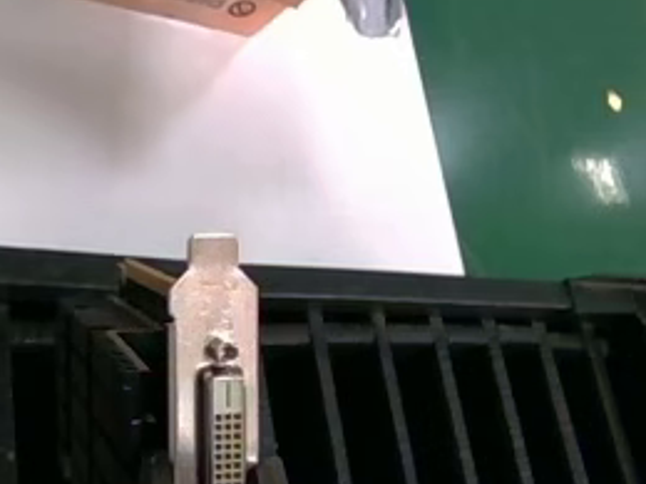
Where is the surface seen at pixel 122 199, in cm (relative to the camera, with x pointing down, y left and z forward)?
(-2.5, 11.9, 57.4)

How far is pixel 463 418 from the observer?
0.507 m

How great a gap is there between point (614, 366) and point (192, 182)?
0.266 meters

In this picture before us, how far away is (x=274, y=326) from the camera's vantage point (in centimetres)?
45.6

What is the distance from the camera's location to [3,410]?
1.191 ft

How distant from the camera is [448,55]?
2.031 m

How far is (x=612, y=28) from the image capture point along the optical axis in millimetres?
2499

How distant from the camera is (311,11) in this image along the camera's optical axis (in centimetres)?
73.0

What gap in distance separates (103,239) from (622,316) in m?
0.292

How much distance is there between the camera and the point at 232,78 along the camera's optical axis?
659 mm

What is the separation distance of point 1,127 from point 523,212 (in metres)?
1.578

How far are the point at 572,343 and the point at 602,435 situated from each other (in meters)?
0.051

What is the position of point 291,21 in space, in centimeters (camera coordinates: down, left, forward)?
(-16.3, 2.3, 71.3)

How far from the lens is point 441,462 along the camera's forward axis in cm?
50.5

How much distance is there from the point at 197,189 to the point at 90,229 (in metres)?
0.083

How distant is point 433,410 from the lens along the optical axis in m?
0.510

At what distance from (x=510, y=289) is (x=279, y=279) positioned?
152 mm

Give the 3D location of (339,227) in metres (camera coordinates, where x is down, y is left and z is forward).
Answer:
(-0.011, -0.009, 0.678)
